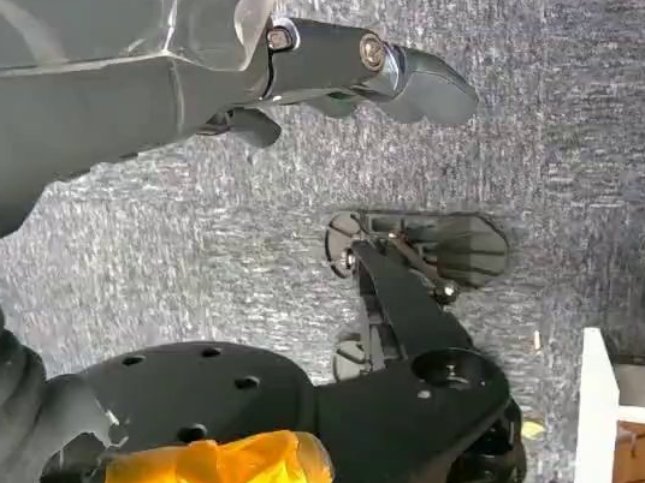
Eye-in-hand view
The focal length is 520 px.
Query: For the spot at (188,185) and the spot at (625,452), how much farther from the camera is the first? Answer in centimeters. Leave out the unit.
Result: 22.0
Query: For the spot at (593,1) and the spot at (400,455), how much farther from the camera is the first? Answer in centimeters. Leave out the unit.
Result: 36.8
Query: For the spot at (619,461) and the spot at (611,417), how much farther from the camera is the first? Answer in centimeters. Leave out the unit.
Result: 12.9
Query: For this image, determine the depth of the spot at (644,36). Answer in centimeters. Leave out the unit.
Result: 60.0
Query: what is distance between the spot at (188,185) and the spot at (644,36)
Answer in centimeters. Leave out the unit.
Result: 71.9
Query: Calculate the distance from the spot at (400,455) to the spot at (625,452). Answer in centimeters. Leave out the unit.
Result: 63.0
